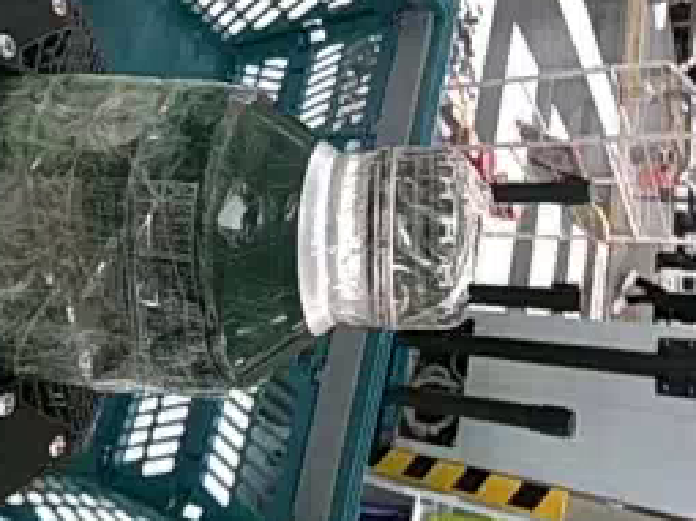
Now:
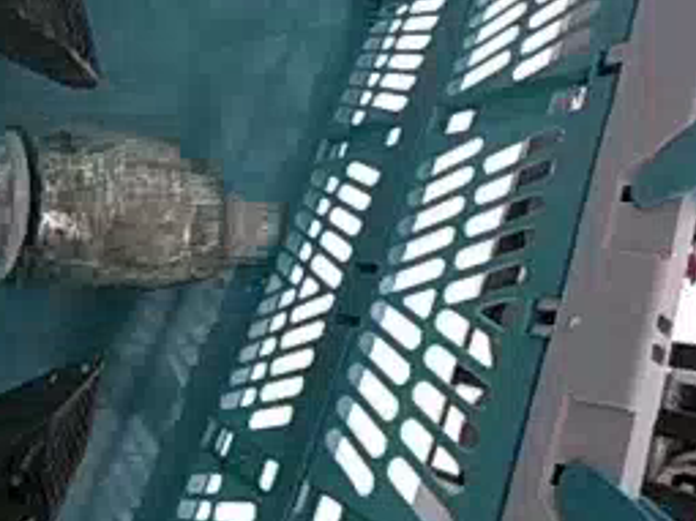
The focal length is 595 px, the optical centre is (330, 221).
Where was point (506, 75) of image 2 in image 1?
[325, 127]
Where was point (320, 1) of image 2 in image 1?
[200, 56]
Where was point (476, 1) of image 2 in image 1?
[305, 81]
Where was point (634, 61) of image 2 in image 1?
[380, 134]
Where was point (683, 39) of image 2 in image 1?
[399, 127]
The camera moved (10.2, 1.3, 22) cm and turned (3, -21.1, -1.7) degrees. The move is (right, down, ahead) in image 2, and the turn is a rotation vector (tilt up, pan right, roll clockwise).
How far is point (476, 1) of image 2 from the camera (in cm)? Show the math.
Same point in image 1: (305, 81)
Lens distortion: small
Without the rotation = (305, 81) rotated by (-3, 21.1, 1.7) degrees = (534, 110)
Parallax in y = 110 - 1 = 109 px
Pixels from centre = 110 - 221 = -111 px
Depth = (focal length * move down - pixels from centre * move ahead) / parallax = (595 * 1.3 - (-111) * 22) / 109 = (773.5 - (-2442)) / 109 = 3215.5 / 109 = 29.5 cm
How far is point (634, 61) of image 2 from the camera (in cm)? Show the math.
Same point in image 1: (380, 134)
Lens distortion: small
Without the rotation = (380, 134) rotated by (-3, 21.1, 1.7) degrees = (620, 163)
Parallax in y = 163 - 61 = 102 px
Pixels from centre = 163 - 221 = -58 px
Depth = (focal length * move down - pixels from centre * move ahead) / parallax = (595 * 1.3 - (-58) * 22) / 102 = (773.5 - (-1276)) / 102 = 2049.5 / 102 = 20.1 cm
